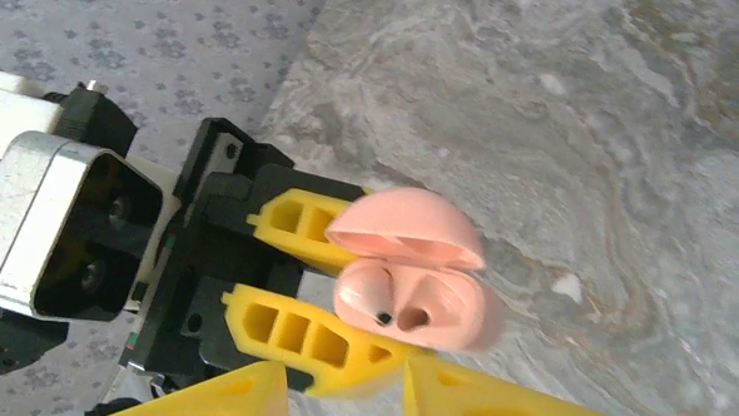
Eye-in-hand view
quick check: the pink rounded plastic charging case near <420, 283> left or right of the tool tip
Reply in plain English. In this image, the pink rounded plastic charging case near <420, 283> sits on the gripper's right.
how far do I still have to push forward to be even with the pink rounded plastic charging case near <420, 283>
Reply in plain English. The gripper's remaining advance to be level with the pink rounded plastic charging case near <420, 283> is 4.1 centimeters.
